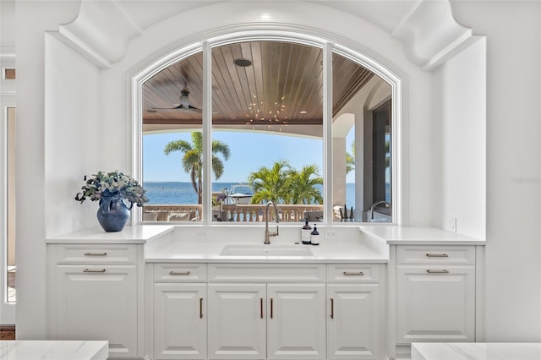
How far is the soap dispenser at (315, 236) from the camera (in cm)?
283.4
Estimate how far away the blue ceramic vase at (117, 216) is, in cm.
254.9
